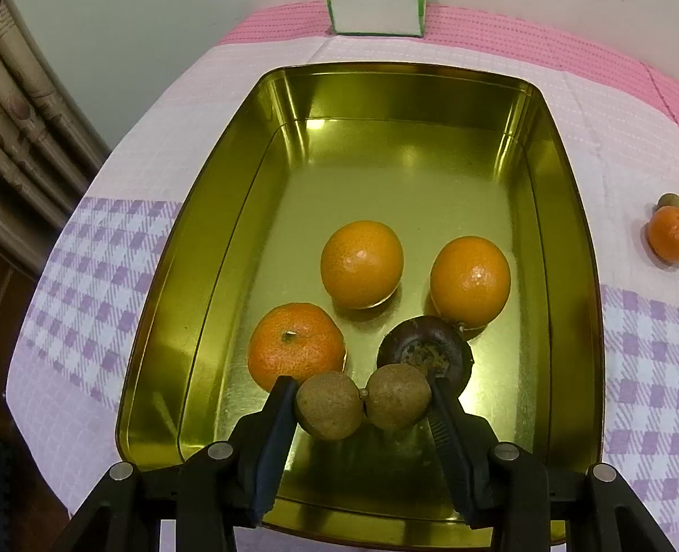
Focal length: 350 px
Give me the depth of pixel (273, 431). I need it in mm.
Approx. 84 mm.
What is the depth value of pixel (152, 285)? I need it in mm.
Approx. 128 mm.
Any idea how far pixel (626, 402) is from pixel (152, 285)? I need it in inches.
Approx. 9.0 in.
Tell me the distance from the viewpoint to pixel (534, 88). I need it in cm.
Approx. 16.1 cm.
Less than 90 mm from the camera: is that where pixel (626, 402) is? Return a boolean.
False
